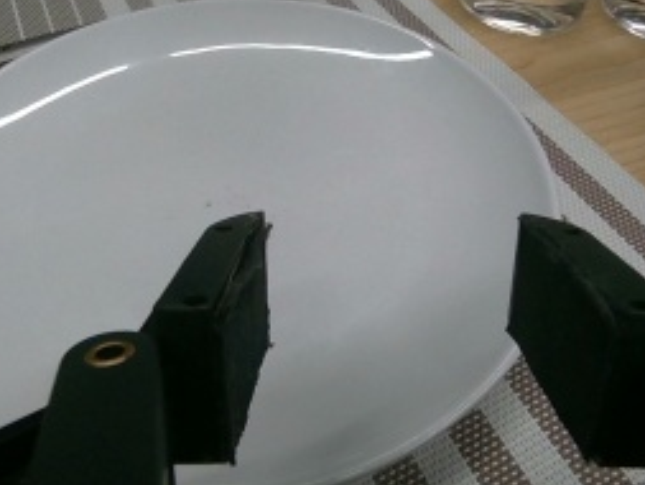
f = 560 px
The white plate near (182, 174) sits 19 cm from the camera.
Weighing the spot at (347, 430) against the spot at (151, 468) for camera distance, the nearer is the spot at (151, 468).
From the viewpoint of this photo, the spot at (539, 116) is 22 cm away.
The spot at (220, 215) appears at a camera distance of 18 cm.
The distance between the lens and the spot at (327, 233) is 18 cm.
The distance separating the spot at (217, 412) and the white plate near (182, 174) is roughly 13 cm.
